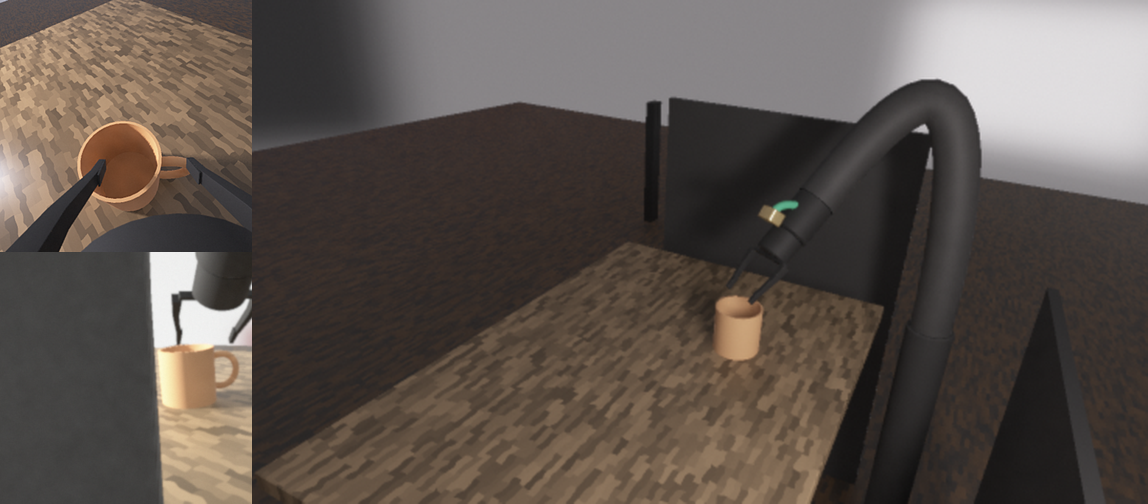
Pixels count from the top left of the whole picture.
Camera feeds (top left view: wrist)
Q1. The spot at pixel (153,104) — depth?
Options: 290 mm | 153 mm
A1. 290 mm

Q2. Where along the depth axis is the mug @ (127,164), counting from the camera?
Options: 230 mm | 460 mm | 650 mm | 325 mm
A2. 230 mm

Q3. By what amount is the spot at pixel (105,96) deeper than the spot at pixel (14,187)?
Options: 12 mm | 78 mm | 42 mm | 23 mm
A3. 78 mm

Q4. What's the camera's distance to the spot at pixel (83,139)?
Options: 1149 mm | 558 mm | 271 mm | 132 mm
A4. 271 mm

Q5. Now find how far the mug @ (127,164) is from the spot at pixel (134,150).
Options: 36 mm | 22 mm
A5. 22 mm

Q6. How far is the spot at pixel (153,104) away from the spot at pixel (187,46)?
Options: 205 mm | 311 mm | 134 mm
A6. 205 mm

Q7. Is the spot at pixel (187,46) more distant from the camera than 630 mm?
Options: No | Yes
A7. No

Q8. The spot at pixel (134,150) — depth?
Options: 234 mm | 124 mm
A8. 234 mm

